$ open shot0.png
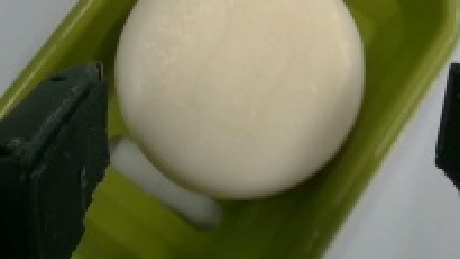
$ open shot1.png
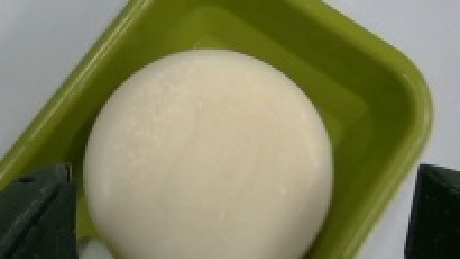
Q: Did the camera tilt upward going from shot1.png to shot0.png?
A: No
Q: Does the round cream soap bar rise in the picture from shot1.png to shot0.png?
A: Yes
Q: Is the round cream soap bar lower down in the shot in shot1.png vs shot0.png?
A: Yes
